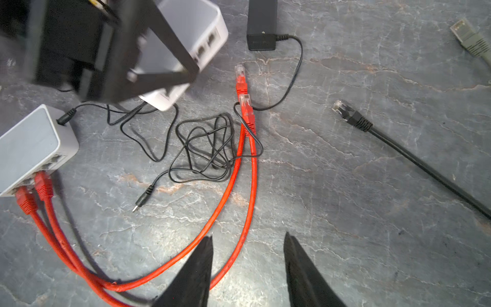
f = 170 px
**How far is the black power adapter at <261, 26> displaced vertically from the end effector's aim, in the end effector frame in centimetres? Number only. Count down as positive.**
-11.5

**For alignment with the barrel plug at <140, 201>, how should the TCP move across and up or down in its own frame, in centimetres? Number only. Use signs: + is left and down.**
12.2, 5.4

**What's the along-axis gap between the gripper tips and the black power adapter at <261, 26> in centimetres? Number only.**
17.7

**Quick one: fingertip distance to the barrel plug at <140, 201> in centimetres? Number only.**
16.2

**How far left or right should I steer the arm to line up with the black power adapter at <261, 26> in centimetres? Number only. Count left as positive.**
-1.9

